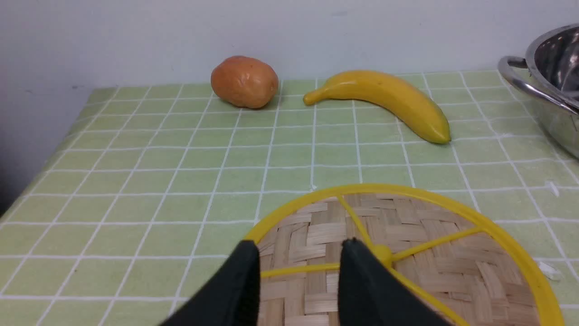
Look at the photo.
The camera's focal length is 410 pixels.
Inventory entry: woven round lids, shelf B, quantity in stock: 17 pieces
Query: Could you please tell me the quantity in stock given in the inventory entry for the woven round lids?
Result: 17 pieces
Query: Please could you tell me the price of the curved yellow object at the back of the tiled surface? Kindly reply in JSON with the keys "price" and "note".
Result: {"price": null, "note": "The price can't be told from the photo."}
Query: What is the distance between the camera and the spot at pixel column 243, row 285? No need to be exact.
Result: Approx. 88 millimetres.
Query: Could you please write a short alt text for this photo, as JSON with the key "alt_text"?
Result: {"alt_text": "A tiled surface holding a round woven item with yellow trim, along with other objects, seen from a gripper's camera"}
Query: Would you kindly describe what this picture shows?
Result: A pale green tiled surface holds a rounded brown object, a curved yellow object, part of a shiny metal bowl-like item and a round woven piece with a yellow rim and knob, with dark gripper fingers at the bottom edge.
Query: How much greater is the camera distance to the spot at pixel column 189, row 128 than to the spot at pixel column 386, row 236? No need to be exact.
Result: Approx. 214 millimetres.
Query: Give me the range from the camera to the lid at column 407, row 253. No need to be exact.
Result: Approx. 271 millimetres.
